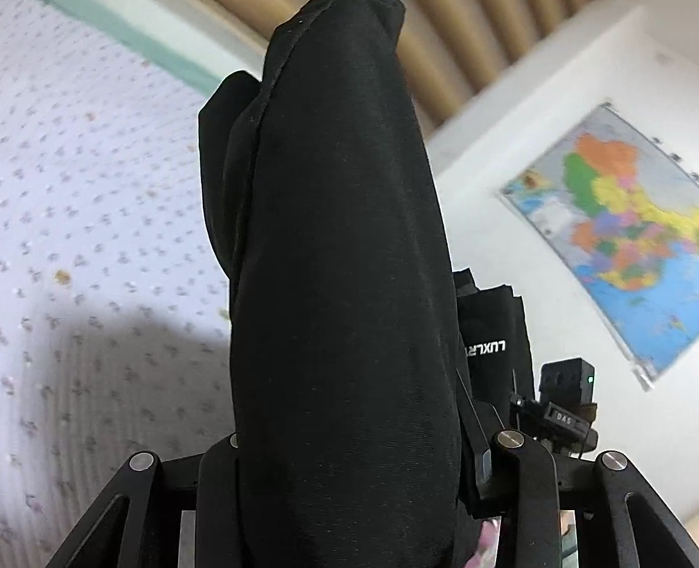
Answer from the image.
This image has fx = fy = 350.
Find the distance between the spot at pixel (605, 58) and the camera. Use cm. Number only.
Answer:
96.6
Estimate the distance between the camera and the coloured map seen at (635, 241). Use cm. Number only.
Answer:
91.8
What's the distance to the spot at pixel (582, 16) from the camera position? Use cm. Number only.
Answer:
94.3
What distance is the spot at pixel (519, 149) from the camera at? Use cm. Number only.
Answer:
122.1
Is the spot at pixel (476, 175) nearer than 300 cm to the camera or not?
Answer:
yes
